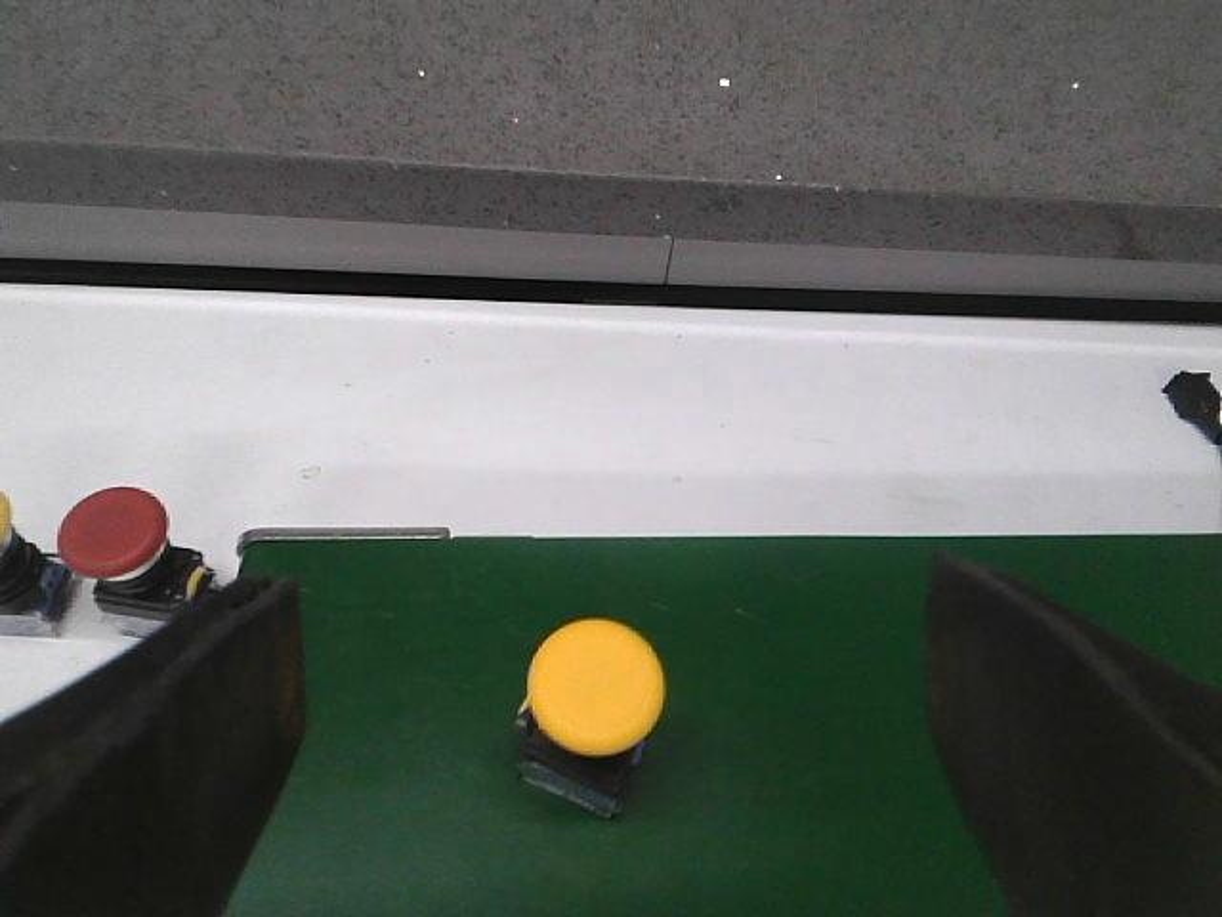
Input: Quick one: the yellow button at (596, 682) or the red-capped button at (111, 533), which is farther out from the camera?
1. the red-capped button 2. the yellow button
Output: 1
